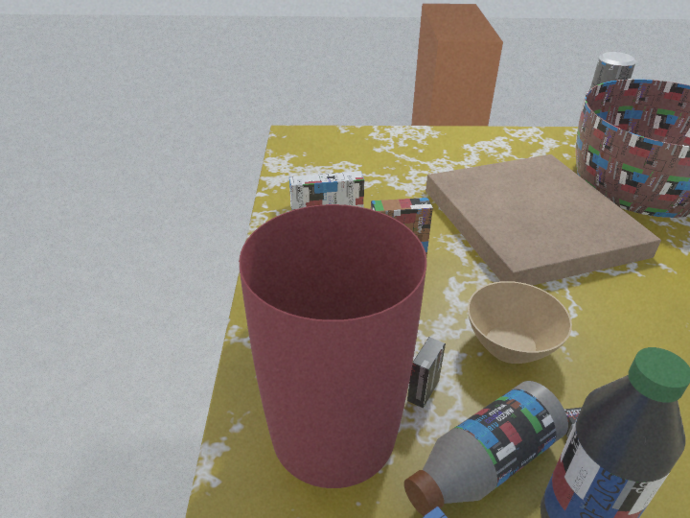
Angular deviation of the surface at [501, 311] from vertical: 35°
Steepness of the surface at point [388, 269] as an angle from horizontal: 89°
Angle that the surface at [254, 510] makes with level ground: 0°
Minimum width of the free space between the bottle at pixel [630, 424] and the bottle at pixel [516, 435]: 1.7 cm
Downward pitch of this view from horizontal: 38°
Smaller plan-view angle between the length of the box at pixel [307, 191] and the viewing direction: 80°
